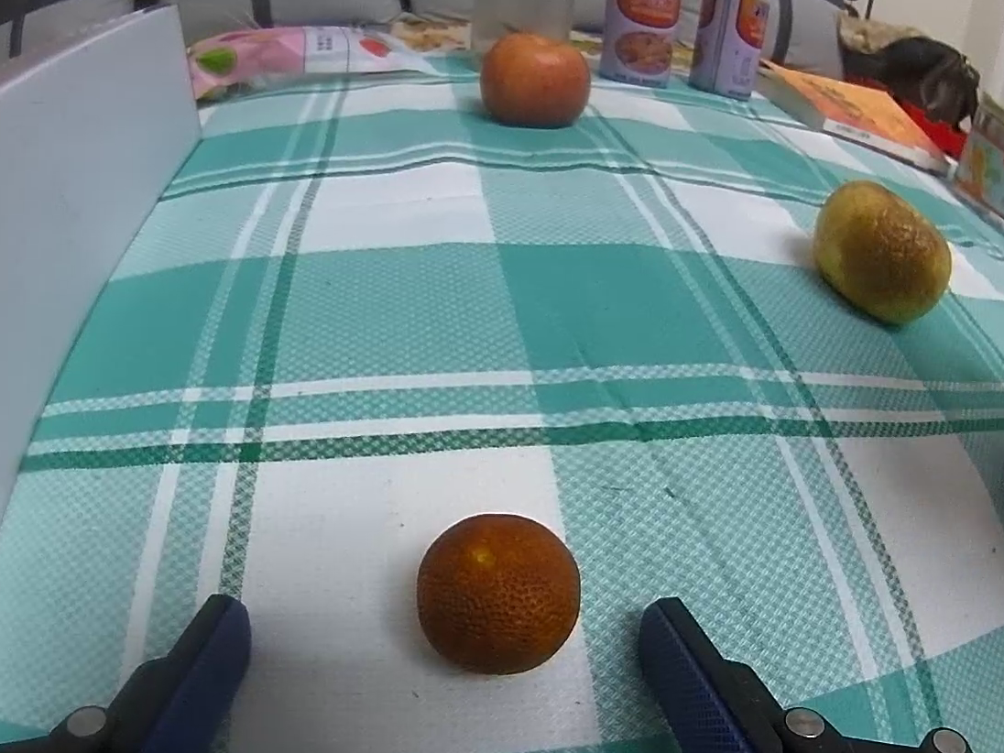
Real-world size check: the red apple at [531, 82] or the small round orange fruit at [496, 583], which is smaller? -> the small round orange fruit
Toward the small round orange fruit at [496, 583], how far does the red apple at [531, 82] need to go in each camera direction: left/right, up/down, forward/back? Give it in cm. -> left by 4.2 cm, down by 23.5 cm and back by 17.4 cm
